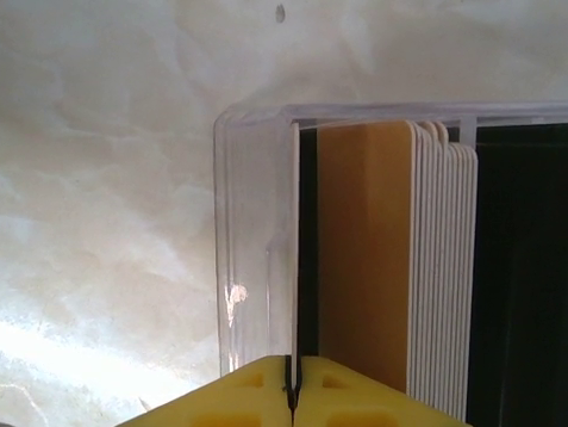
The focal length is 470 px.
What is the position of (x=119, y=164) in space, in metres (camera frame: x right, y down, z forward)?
(-0.046, -0.014, 0.132)

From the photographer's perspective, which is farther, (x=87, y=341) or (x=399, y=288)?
(x=87, y=341)

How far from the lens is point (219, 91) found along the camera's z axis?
12.9 cm

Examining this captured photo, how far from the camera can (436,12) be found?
12.7cm

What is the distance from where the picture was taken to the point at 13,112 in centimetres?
12.9

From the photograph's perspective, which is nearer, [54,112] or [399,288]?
[399,288]

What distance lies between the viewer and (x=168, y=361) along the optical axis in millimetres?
140

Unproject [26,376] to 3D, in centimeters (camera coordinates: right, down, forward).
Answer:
(-7.7, 4.8, 14.0)

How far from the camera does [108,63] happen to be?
5.03 inches

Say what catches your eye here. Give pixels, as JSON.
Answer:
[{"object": "clear rack", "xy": [256, 236]}]

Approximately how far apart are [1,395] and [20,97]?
0.289ft

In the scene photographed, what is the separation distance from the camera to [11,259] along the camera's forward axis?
0.444 feet

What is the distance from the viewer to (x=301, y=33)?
0.417 feet

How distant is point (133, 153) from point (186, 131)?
16 mm

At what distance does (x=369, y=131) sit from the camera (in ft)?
0.306
